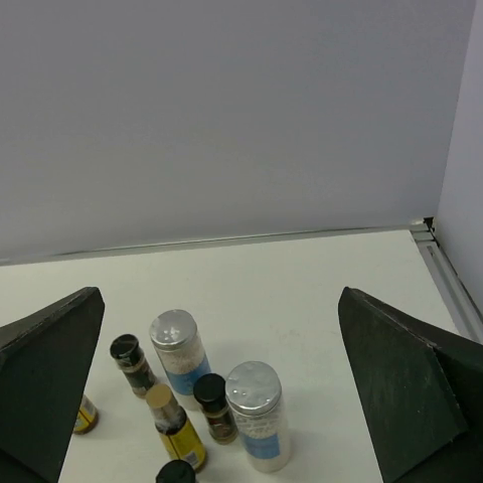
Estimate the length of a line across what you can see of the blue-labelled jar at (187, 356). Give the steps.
Real size ≈ 5.4 cm
Opposite edges: (164, 367), (204, 350)
Size in the image = √((204 - 164)² + (367 - 350)²) = 43 px
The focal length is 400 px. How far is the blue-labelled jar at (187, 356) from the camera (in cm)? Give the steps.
Distance = focal length × real size / size in the image = 400 × 5.4 / 43 = 50.2 cm
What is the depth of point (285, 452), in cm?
45.7
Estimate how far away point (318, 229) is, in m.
0.848
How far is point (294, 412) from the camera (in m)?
0.527
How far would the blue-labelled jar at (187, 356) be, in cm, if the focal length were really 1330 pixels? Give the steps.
Distance = focal length × real size / size in the image = 1330 × 5.4 / 43 = 167.0 cm
